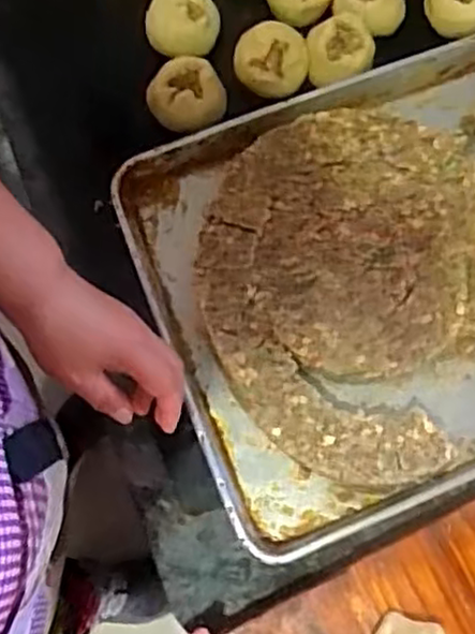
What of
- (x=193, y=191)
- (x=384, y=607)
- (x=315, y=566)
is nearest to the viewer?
(x=384, y=607)

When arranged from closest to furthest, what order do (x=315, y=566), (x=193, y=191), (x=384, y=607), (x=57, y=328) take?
(x=57, y=328) < (x=384, y=607) < (x=315, y=566) < (x=193, y=191)

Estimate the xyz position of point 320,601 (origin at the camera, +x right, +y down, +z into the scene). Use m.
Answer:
(0.068, 0.231, 0.622)

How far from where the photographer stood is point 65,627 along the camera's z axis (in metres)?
1.032

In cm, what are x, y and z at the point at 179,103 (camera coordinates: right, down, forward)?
(-5.8, -21.5, 75.7)

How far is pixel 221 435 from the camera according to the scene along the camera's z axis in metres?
0.703

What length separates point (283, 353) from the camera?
0.672 metres

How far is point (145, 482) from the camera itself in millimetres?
713

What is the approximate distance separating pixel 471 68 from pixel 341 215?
0.249 m

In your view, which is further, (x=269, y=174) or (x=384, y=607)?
(x=269, y=174)

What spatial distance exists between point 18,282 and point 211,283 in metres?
0.217

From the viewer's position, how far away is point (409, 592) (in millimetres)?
618

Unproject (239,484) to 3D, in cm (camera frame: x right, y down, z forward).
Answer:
(0.2, 14.9, 68.4)

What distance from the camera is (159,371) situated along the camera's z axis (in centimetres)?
56.1

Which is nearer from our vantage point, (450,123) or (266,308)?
(266,308)

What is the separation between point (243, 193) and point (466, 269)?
0.221 m

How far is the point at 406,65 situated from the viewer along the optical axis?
29.84 inches

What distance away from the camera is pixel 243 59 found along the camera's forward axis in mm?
774

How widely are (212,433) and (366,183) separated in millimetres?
276

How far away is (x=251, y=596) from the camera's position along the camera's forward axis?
67.8 cm

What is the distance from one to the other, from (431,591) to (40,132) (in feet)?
1.900

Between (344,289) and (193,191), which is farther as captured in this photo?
(193,191)

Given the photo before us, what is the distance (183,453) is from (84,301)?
0.745 ft
